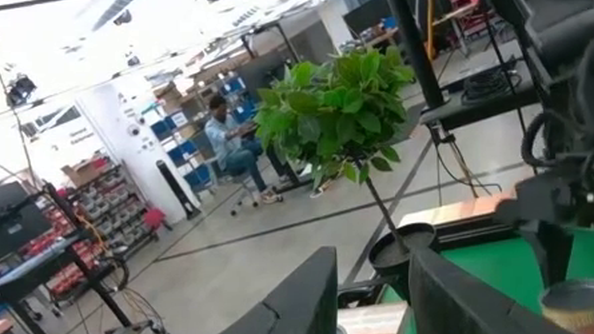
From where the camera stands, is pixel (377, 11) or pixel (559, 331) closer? pixel (559, 331)
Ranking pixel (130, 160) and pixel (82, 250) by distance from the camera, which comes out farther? pixel (130, 160)
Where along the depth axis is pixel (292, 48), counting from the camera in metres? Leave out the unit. 5.26
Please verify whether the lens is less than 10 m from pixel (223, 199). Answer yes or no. Yes.
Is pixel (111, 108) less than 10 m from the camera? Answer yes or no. Yes.
